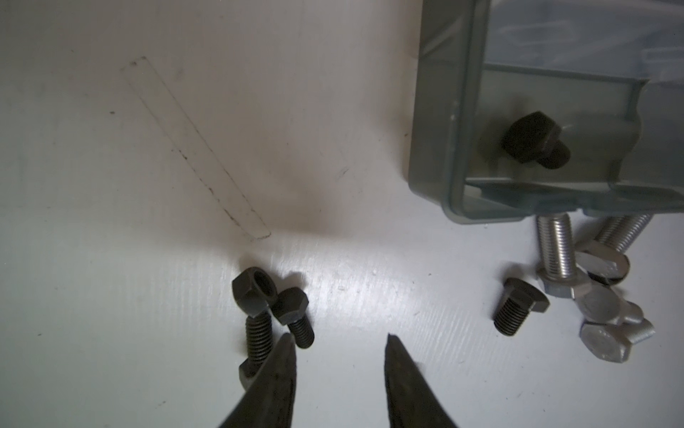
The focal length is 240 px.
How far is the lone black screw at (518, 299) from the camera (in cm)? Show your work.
Physical size: about 3.3 cm
Endpoints: (493, 320), (534, 287)
Size in pixels = sqrt((534 - 493)^2 + (320 - 287)^2) = 53 px
Depth = focal length * physical size / size in pixels = 240 * 3.3 / 53 = 14.9 cm
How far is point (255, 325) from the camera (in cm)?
12.4
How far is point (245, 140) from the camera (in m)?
0.113
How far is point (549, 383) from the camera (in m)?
0.192
